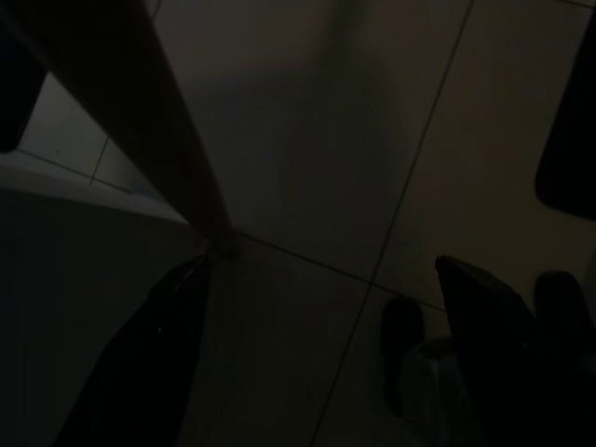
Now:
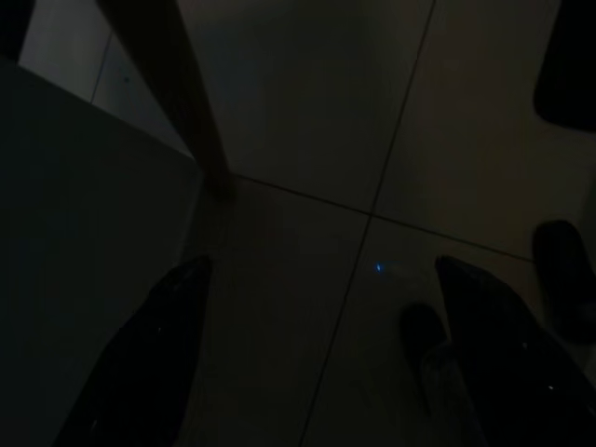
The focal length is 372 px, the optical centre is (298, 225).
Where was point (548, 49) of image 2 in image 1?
[550, 135]
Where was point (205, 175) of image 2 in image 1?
[211, 242]
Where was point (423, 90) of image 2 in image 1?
[428, 165]
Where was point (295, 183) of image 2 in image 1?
[298, 247]
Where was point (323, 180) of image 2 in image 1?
[326, 245]
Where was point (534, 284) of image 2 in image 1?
hidden
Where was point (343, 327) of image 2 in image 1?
[336, 394]
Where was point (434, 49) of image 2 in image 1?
[441, 126]
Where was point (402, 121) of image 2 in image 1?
[407, 193]
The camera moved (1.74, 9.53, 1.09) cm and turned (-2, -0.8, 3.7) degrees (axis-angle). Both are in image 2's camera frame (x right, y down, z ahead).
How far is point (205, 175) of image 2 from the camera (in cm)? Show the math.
Match in image 1: (211, 242)
Lens distortion: small
Corrected for the turn = (211, 242) rotated by (2, 0.8, -3.7) degrees = (217, 234)
Shift in y = 234 − 175 = 59 px
Pixels from centre = 234 − 225 = 9 px
Depth = (focal length × move down − pixels from centre × move ahead) ÷ shift = (372 × 9.53 − 9 × 1.09) ÷ 59 = (3545.16 − 9.81) ÷ 59 = 3535.35 ÷ 59 = 59.9 cm
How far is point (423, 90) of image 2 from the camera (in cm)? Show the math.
Match in image 1: (428, 165)
Lens distortion: small
Corrected for the turn = (428, 165) rotated by (2, 0.8, -3.7) degrees = (430, 143)
Shift in y = 143 − 90 = 53 px
Pixels from centre = 143 − 225 = -82 px
Depth = (focal length × move down − pixels from centre × move ahead) ÷ shift = (372 × 9.53 − (-82) × 1.09) ÷ 53 = (3545.16 − (-89.38)) ÷ 53 = 3634.54 ÷ 53 = 68.6 cm
